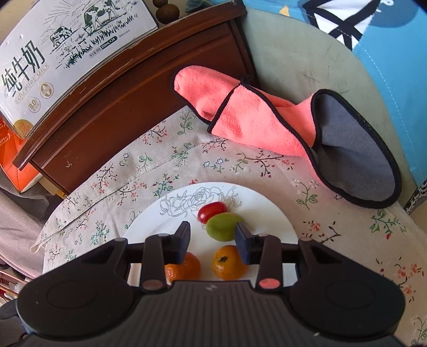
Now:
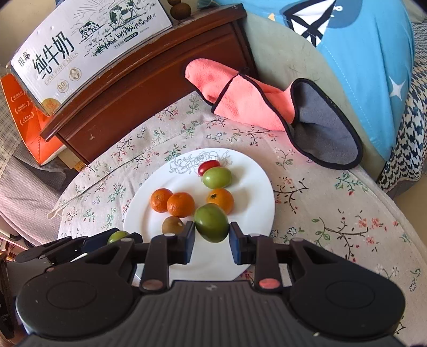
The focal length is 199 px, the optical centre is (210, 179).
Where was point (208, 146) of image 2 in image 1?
[208, 178]
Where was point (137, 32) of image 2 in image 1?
[115, 37]
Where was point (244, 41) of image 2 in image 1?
[244, 44]
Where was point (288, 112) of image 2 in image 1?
[306, 132]
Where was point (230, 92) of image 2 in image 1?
[231, 107]
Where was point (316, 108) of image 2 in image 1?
[342, 127]
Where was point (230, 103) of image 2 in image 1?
[231, 120]
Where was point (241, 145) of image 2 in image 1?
[249, 177]
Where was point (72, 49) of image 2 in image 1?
[42, 61]
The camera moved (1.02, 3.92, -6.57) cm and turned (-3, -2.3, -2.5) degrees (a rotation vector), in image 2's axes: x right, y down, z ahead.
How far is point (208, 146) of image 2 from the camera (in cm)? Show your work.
In image 1: (208, 178)
Lens distortion: small
Without the rotation = (208, 178) rotated by (3, 2.3, 2.5) degrees = (216, 168)
Parallax in y = 168 − 146 = 22 px
Pixels from centre = 168 − 179 = -11 px
Depth = (focal length × move down − pixels from centre × move ahead) / parallax = (199 × 3.92 − (-11) × (-6.57)) / 22 = (780.08 − 72.27) / 22 = 707.81 / 22 = 32.2 cm
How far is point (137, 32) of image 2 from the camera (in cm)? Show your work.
In image 1: (115, 37)
Lens distortion: too large to triangulate
Depth ≈ 30.4 cm
